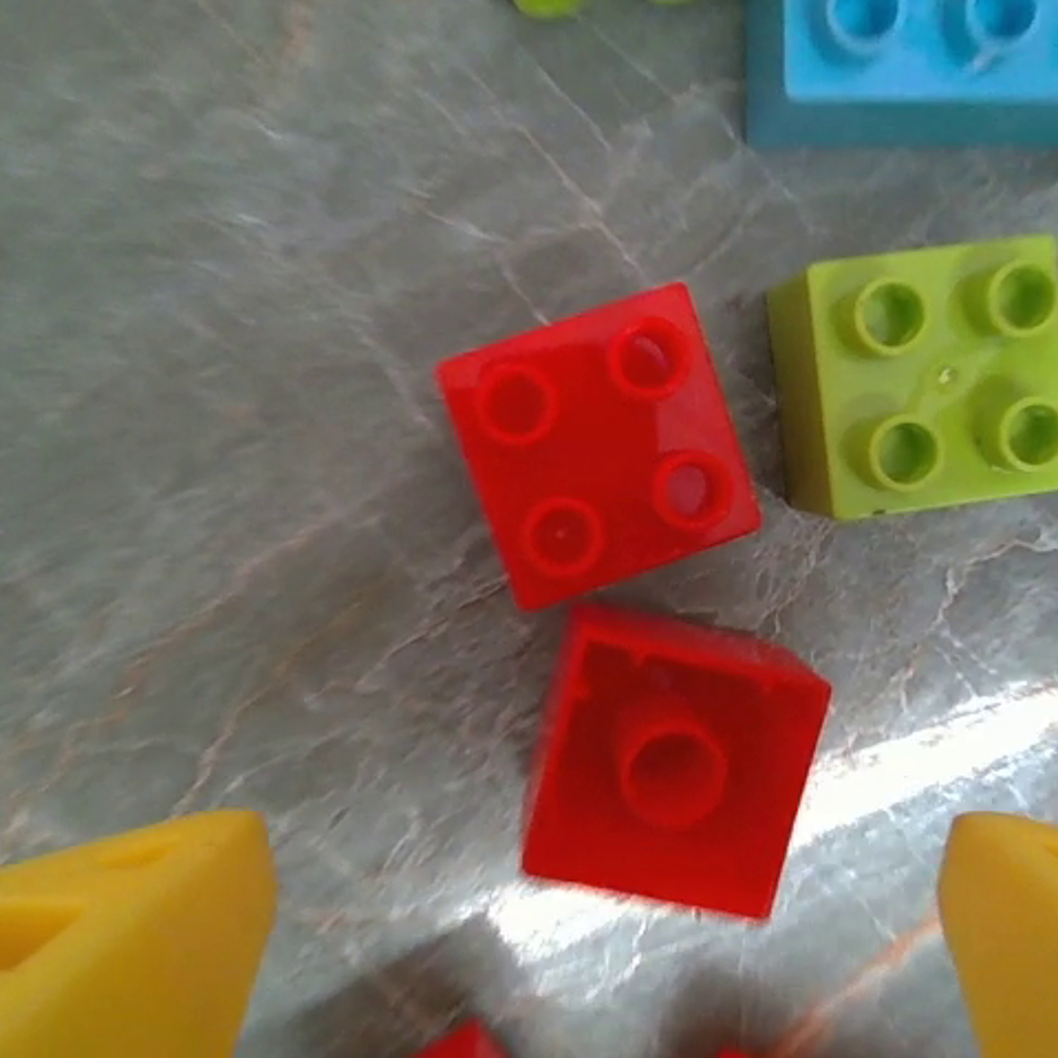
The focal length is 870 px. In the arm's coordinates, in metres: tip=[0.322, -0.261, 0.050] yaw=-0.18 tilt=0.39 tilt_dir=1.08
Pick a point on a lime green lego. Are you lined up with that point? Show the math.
Lime green lego: pixel (920, 358)
Going straight down, the gripper lands at: (593, 807)
Offset right in the image ≈ 0.041 m
Offset up in the image ≈ 0.053 m
Image right, in the arm's axes = (cos(yaw), sin(yaw)) = (cos(-0.18), sin(-0.18)) = (0.984, -0.179)
Image up, in the arm's axes = (-sin(yaw), cos(yaw)) = (0.179, 0.984)
Move = offset right × image right + offset up × image up = 0.041 × (0.984, -0.179) + 0.053 × (0.179, 0.984) = (0.050, 0.045) m
Goal = tip + move = (0.322, -0.261) + (0.050, 0.045) = (0.372, -0.216) m
Length of the move = √(0.050² + 0.045²) = 0.067 m
Lined up (within 0.02 m)? 0.067 ≥ 0.02, so no
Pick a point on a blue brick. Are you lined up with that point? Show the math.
Blue brick: pixel (840, 71)
Going straight down, the gripper lands at: (593, 807)
Offset right in the image ≈ 0.032 m
Offset up in the image ≈ 0.087 m
Image right, in the arm's axes = (cos(yaw), sin(yaw)) = (cos(-0.18), sin(-0.18)) = (0.984, -0.179)
Image up, in the arm's axes = (-sin(yaw), cos(yaw)) = (0.179, 0.984)
Move = offset right × image right + offset up × image up = 0.032 × (0.984, -0.179) + 0.087 × (0.179, 0.984) = (0.047, 0.080) m
Goal = tip + move = (0.322, -0.261) + (0.047, 0.080) = (0.369, -0.181) m
Length of the move = √(0.047² + 0.080²) = 0.093 m
Lined up (within 0.02 m)? 0.093 ≥ 0.02, so no
